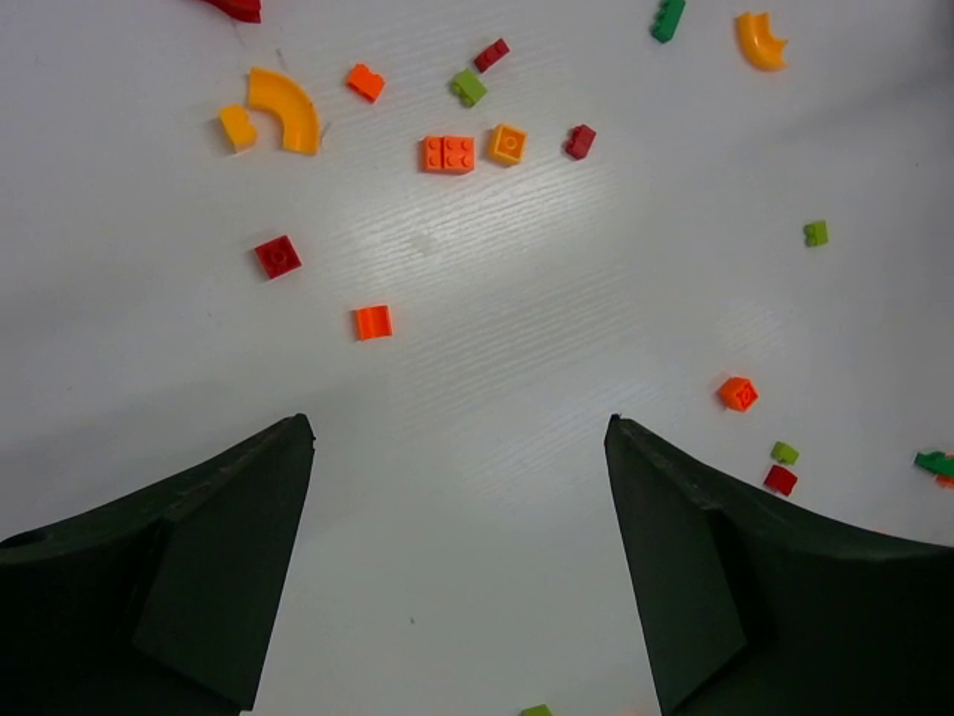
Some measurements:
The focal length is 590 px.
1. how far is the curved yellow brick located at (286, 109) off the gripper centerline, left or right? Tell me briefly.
0.08 meters left, more or less.
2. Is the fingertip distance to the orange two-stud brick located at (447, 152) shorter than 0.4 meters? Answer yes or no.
yes
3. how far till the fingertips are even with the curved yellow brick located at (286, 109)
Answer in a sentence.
It's 0.18 meters.
